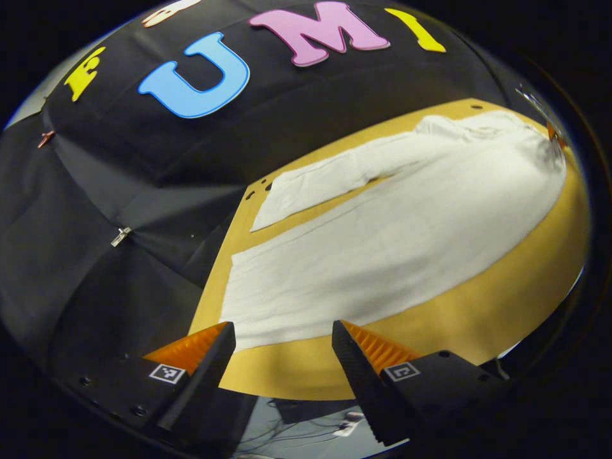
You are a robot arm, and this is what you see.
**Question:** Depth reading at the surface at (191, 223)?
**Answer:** 72.8 cm

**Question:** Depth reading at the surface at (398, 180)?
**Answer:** 33.4 cm

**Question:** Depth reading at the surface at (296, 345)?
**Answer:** 20.0 cm

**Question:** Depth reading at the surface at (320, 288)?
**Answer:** 25.2 cm

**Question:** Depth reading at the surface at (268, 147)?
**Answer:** 63.4 cm

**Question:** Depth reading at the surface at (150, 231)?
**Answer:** 62.4 cm

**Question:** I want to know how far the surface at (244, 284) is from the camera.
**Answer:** 33.7 cm

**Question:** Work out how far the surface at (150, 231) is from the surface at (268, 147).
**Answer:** 57.6 cm

